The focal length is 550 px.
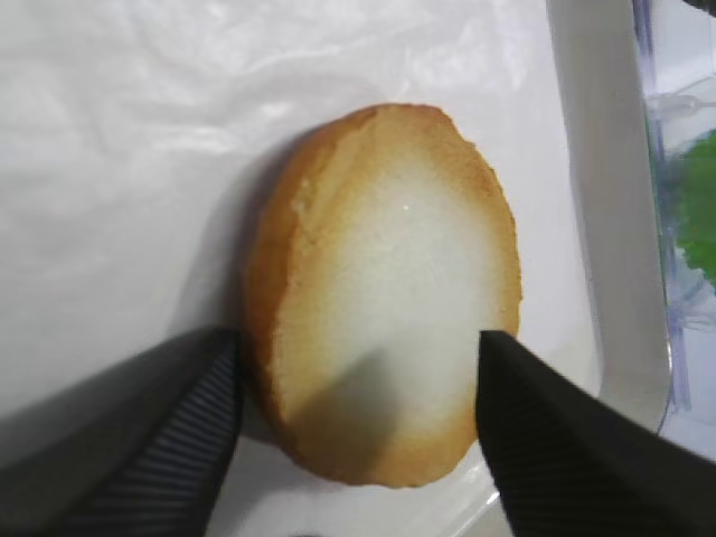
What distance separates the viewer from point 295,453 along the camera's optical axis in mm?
123

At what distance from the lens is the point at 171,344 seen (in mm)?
125

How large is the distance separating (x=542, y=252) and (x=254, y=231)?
118mm

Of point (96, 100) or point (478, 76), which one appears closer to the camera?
point (96, 100)

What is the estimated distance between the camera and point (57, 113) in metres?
0.11

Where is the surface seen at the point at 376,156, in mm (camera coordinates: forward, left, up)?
(135, -4, 21)

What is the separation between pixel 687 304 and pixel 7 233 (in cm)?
29.1

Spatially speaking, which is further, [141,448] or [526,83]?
[526,83]

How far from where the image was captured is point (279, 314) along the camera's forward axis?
4.61 inches

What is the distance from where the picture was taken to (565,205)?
0.692 feet

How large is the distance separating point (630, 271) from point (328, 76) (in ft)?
0.49

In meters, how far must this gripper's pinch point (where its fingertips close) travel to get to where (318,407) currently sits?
0.01

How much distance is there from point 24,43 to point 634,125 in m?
0.19

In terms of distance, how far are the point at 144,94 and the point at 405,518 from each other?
0.14 m

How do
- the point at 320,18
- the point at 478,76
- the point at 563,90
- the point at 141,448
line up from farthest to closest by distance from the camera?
the point at 563,90
the point at 478,76
the point at 320,18
the point at 141,448

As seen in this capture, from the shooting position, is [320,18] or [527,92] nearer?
[320,18]

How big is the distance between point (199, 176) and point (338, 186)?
32 mm

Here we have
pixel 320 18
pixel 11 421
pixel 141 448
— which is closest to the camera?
pixel 141 448

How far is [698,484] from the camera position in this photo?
0.06 metres

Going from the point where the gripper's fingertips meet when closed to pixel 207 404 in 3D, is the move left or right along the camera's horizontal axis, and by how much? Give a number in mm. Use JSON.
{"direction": "left", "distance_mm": 28}

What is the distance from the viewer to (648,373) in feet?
0.76

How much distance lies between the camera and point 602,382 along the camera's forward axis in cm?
23.9

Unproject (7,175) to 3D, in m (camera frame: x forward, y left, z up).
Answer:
(0.105, 0.067, 0.013)

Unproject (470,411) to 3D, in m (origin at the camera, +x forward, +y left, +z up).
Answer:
(0.157, -0.032, -0.048)

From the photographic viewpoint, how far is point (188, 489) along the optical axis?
0.09 meters

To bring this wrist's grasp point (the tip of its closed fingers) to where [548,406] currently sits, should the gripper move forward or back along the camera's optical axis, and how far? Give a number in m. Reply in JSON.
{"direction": "back", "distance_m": 0.037}

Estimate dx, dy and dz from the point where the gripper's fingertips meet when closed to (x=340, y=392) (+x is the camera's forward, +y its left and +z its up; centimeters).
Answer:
(0.7, 0.5, -0.7)
